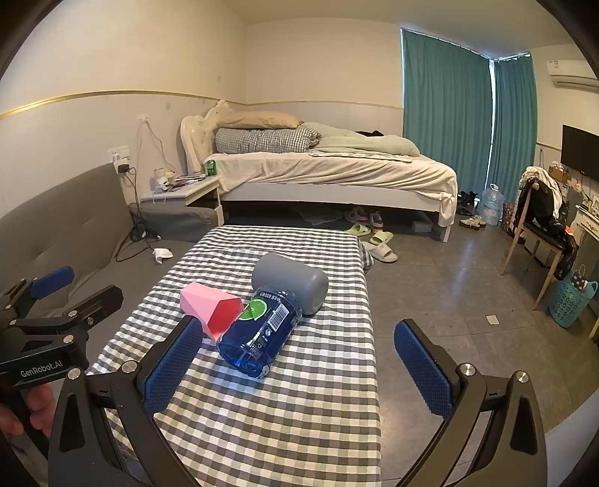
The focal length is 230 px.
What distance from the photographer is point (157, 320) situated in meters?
0.314

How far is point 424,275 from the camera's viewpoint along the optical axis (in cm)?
123.7

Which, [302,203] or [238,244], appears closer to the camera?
[238,244]

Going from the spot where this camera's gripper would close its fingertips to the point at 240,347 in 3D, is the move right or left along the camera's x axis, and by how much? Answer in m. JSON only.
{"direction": "left", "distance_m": 0.062}

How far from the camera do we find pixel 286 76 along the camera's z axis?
2.341 metres

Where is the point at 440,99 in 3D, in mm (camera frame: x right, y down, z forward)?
(1900, -2057, 2169)

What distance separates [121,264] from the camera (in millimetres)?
810

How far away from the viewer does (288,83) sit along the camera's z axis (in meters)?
2.393

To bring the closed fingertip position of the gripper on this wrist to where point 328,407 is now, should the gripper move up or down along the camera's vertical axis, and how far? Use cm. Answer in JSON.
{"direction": "down", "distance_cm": 13.2}

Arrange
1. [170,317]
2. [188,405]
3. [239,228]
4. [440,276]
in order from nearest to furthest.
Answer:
[188,405]
[170,317]
[239,228]
[440,276]

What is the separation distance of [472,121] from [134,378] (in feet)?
12.446

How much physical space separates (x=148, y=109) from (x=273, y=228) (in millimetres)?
1355

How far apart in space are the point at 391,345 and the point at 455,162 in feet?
9.828

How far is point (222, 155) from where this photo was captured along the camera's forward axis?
1.623 meters

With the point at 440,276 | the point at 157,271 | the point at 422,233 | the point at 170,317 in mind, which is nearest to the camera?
the point at 170,317

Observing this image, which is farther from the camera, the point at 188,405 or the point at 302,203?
the point at 302,203

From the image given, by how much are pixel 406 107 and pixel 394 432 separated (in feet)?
10.659

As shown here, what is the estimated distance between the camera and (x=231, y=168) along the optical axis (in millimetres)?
1595

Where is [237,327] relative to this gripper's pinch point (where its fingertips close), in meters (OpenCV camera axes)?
(-0.069, 0.046, 0.106)

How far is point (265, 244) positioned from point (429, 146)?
10.038ft

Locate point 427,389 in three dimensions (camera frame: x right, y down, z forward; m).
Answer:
(0.051, 0.055, 0.070)

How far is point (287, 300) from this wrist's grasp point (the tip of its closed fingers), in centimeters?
15.2

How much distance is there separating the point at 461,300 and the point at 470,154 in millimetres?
2673

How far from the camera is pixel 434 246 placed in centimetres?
154.1

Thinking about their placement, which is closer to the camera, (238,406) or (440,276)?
(238,406)

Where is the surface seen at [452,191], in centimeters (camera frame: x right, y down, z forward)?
(112.4, -44.4, 138.8)

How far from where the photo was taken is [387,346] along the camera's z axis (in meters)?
0.834
